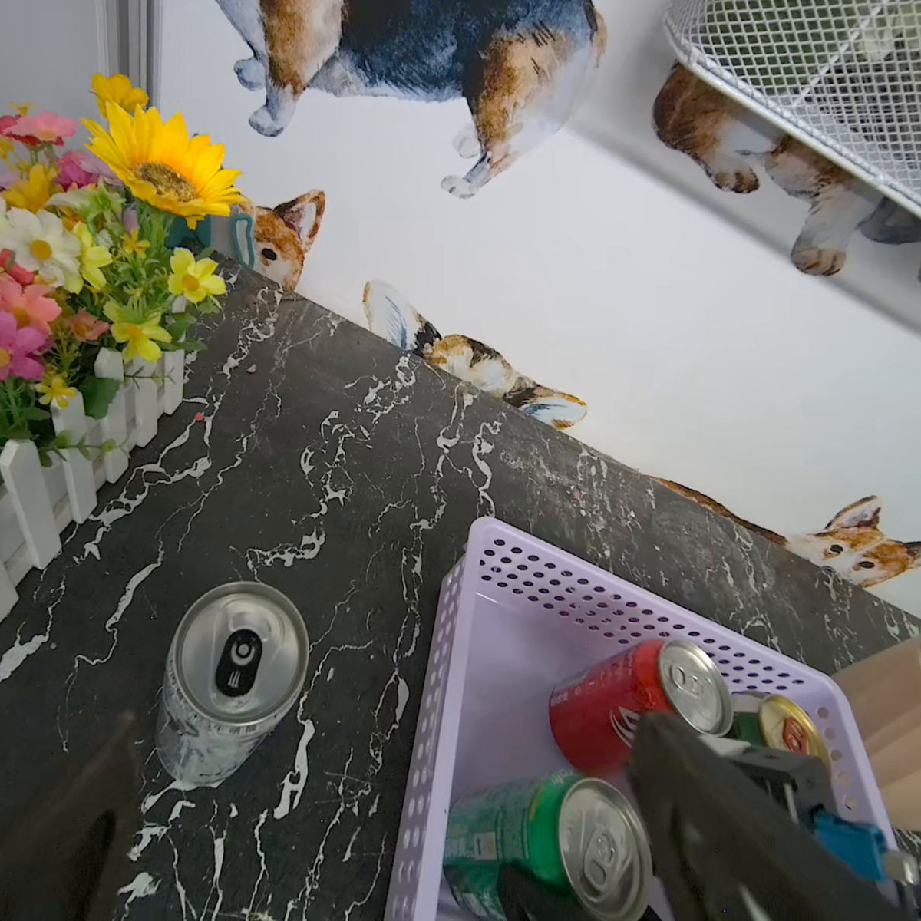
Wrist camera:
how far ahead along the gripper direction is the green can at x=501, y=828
approx. 96 mm
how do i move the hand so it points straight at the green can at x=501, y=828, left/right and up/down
57 mm right; 203 mm down
